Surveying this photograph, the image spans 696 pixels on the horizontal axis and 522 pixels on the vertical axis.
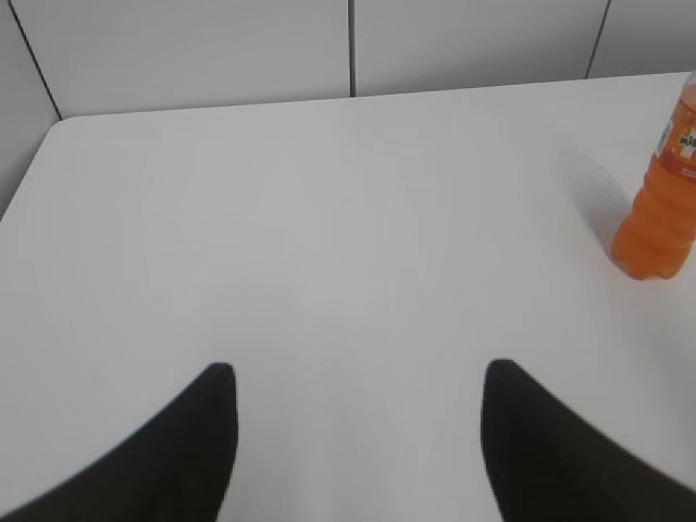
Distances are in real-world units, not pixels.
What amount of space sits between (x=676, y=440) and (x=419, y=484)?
18.0 cm

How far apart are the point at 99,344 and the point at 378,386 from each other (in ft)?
0.759

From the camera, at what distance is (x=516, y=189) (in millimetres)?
576

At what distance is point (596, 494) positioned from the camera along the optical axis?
2.82 inches

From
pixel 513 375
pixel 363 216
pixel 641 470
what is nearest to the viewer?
pixel 641 470

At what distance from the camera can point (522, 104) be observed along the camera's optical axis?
0.705 metres

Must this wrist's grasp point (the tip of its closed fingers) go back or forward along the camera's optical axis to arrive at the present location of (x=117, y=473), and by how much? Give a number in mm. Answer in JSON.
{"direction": "back", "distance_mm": 43}

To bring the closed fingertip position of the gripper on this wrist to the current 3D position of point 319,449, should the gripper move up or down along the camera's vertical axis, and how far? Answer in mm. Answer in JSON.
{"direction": "down", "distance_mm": 107}

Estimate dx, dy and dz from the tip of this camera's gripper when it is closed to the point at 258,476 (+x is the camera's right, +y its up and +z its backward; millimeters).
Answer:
(-63, -120, -239)

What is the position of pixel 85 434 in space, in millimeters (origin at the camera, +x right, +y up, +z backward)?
(-187, -136, -384)

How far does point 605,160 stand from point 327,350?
39.8cm

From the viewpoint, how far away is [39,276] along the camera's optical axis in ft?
1.638

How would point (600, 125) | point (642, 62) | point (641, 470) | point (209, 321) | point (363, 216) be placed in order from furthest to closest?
point (642, 62), point (600, 125), point (363, 216), point (209, 321), point (641, 470)

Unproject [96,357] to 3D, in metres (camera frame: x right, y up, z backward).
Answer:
(-0.202, -0.091, -0.432)

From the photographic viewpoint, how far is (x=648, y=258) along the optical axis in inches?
18.11

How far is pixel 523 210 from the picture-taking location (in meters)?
0.550

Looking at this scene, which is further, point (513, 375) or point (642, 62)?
point (642, 62)

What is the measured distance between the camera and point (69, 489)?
73 mm

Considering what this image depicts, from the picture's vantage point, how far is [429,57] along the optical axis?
0.738 meters

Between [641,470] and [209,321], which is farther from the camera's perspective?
[209,321]

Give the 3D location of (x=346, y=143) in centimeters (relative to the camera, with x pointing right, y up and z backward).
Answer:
(-0.2, 12.2, -65.3)

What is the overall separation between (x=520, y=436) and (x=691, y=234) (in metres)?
0.418

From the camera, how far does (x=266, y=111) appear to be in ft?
2.342

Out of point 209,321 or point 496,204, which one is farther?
point 496,204

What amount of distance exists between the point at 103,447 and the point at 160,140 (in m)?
0.401

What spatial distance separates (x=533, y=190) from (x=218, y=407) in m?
0.528

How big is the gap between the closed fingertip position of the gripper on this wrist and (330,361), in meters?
0.308
